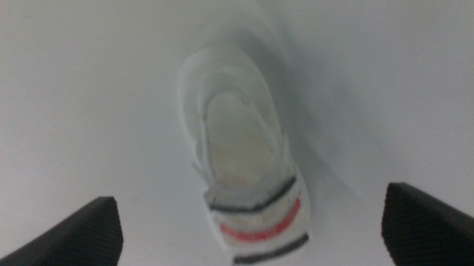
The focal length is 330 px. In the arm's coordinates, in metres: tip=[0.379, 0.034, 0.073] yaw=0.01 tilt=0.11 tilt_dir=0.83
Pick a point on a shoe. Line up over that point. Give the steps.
Shoe: at (244, 185)
Spot straight below the gripper: (236, 151)
Gap right in the image ≈ 0.004 m
Gap up in the image ≈ -0.019 m
Image right, in the arm's axes = (cos(yaw), sin(yaw)) = (cos(0.01), sin(0.01)) = (1.000, 0.010)
Image up, in the arm's axes = (-sin(yaw), cos(yaw)) = (-0.010, 1.000)
Move = gap right × image right + gap up × image up = 0.004 × (1.000, 0.010) + (-0.019) × (-0.010, 1.000) = (0.004, -0.019) m
Goal = tip + move = (0.379, 0.034) + (0.004, -0.019) = (0.383, 0.015) m
Length of the move = √(0.004² + (-0.019)²) = 0.019 m
Already lined up (within 0.02 m)? 0.019 < 0.02, so yes
